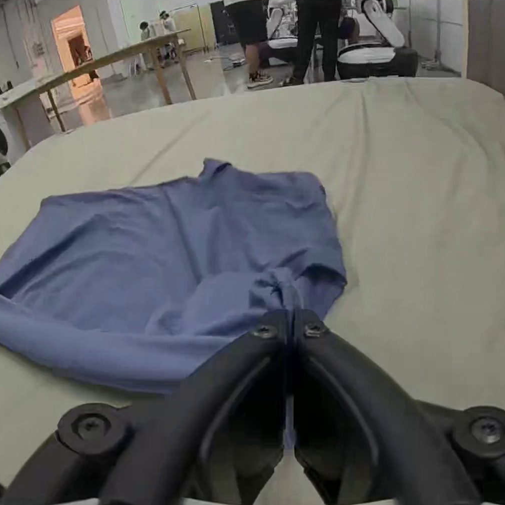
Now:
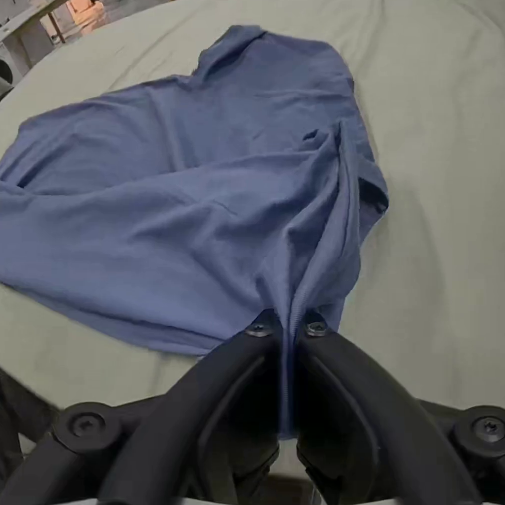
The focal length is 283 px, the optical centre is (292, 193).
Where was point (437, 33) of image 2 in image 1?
[422, 167]
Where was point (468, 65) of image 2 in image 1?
[453, 209]
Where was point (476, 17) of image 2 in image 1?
[460, 135]
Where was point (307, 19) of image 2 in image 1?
[294, 154]
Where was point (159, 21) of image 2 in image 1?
[150, 132]
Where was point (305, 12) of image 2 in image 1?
[292, 143]
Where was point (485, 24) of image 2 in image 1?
[469, 144]
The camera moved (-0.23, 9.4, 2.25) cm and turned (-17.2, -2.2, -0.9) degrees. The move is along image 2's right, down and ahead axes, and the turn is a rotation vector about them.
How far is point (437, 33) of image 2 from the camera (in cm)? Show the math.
Match in image 1: (422, 167)
Lens distortion: too large to triangulate
Estimated depth ≈ 37.2 cm
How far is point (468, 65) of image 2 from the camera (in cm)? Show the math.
Match in image 1: (453, 209)
Lens distortion: too large to triangulate
Estimated depth ≈ 30.8 cm
